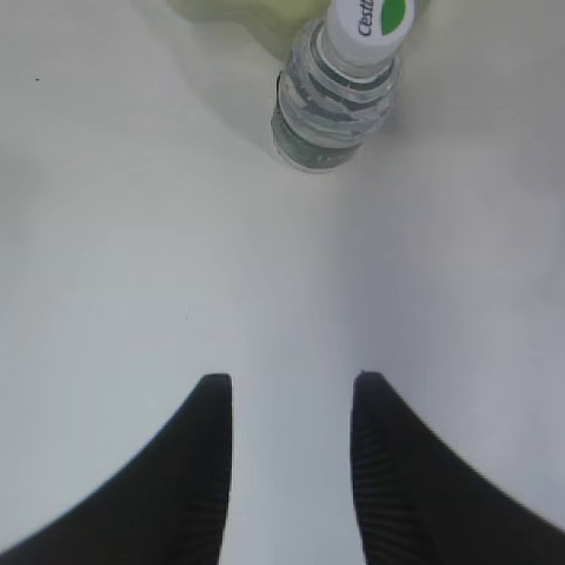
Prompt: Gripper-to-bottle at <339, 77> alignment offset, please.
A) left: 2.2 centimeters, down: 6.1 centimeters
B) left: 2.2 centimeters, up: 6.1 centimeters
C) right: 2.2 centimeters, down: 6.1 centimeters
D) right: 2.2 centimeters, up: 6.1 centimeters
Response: D

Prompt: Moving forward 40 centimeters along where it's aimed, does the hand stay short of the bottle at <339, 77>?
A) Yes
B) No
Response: B

